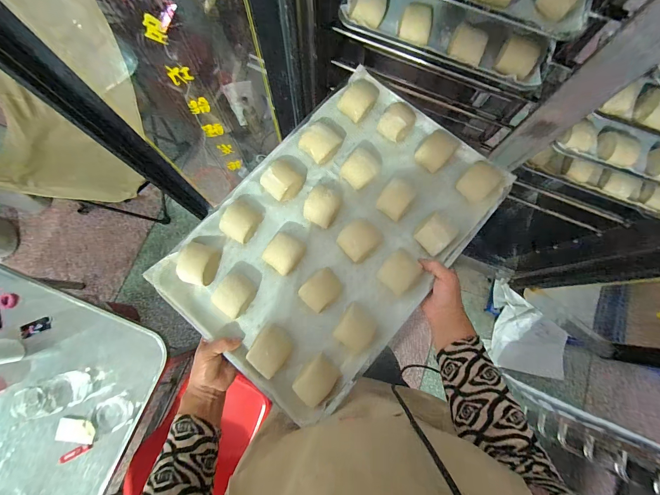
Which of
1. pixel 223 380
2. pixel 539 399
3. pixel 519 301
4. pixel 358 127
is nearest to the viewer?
pixel 223 380

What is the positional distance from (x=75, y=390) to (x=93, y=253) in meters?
0.84

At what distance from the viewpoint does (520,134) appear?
0.57 m

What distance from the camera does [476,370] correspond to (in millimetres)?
440

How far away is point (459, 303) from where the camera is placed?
49.2 centimetres

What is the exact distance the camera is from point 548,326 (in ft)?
4.51

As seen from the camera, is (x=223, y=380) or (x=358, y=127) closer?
(x=223, y=380)

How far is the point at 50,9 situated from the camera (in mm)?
1000

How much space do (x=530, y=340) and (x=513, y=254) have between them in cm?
42.3

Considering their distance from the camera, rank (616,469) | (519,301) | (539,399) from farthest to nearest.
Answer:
(519,301) > (539,399) > (616,469)

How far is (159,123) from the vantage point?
136.6 centimetres

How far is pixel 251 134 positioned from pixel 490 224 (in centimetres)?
131.9

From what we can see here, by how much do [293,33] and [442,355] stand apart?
2.006 ft

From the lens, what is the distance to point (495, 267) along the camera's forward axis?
4.559 feet

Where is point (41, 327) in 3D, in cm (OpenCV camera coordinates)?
(-85.7, 23.6, 87.4)

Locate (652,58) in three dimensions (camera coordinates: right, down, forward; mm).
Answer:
(424, -248, 385)

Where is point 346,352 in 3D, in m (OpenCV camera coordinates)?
(0.029, 0.182, 0.510)

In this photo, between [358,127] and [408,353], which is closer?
[358,127]

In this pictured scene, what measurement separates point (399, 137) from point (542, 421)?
1.12 metres

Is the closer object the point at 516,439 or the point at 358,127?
the point at 516,439

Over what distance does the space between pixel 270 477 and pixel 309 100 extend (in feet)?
2.35

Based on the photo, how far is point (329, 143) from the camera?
22.66 inches

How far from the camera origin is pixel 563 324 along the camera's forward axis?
1.22 metres
